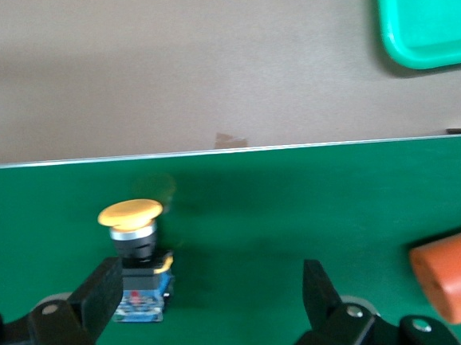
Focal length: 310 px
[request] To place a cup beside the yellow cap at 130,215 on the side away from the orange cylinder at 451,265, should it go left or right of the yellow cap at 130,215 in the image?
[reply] left
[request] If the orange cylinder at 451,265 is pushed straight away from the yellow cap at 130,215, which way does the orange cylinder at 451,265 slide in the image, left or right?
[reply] right
